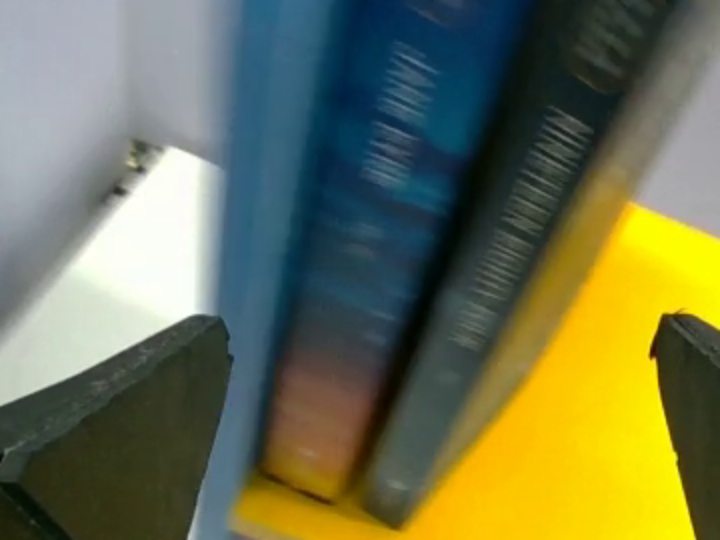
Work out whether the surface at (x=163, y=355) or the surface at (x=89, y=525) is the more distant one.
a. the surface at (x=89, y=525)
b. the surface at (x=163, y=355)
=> b.
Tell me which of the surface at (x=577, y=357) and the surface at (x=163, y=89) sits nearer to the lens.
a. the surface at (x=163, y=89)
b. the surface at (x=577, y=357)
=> b.
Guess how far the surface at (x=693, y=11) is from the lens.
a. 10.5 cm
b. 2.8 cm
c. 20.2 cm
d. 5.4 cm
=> a.
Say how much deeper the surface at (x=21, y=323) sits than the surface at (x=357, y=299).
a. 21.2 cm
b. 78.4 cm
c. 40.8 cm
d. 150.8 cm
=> c.
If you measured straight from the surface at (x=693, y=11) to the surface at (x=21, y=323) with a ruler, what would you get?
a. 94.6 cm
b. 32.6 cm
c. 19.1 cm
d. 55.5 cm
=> d.
